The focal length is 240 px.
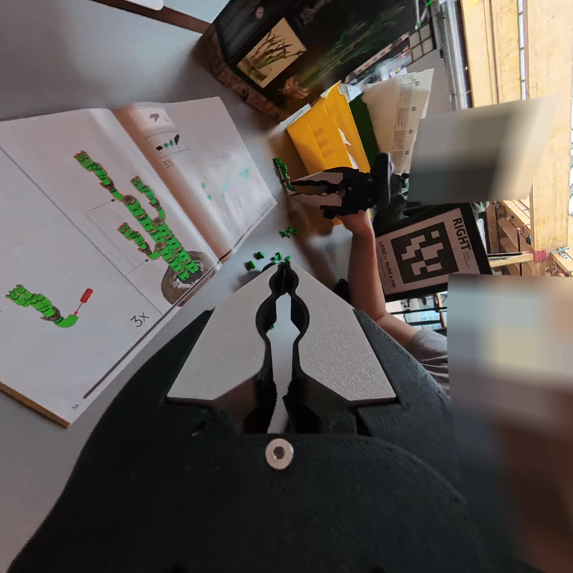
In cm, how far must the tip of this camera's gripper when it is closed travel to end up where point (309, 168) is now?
49.9

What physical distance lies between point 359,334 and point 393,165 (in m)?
0.919

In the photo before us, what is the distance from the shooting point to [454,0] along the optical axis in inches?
174.28

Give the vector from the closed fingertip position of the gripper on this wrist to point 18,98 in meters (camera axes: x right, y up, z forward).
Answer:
(-0.189, 0.118, 0.017)

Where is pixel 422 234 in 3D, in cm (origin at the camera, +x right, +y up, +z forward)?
(41.4, 15.8, 73.2)

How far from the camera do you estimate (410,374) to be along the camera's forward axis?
70 mm

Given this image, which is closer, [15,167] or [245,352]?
[245,352]

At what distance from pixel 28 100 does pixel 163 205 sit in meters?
0.107

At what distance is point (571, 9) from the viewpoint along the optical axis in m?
3.809

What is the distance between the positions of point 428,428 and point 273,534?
4.1 centimetres

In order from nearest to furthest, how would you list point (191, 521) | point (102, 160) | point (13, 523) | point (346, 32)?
1. point (191, 521)
2. point (13, 523)
3. point (102, 160)
4. point (346, 32)

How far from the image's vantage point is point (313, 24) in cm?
31.8

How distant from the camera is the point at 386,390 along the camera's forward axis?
0.217 feet

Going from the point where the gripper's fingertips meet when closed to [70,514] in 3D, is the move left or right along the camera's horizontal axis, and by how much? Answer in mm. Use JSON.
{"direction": "left", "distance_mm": 40}

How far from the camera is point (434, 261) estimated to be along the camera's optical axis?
72.1 centimetres

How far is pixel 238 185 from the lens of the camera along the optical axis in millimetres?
357

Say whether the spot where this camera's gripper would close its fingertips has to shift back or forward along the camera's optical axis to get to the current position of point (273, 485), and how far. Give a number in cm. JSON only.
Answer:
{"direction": "back", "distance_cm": 10.7}

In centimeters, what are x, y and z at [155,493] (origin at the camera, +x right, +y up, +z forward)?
(-2.4, -3.9, 4.5)

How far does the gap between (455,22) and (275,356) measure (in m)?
7.328

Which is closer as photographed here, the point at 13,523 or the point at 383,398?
the point at 383,398

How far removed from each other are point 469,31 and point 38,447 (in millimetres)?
7467

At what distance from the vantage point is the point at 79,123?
7.67 inches

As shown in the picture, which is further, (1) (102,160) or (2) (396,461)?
(1) (102,160)

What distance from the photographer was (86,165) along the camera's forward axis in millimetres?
195

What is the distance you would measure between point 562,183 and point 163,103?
7.712 m

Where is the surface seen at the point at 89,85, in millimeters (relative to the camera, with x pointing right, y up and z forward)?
(-173, 177, 211)

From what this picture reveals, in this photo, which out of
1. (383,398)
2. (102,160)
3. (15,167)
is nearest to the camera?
(383,398)
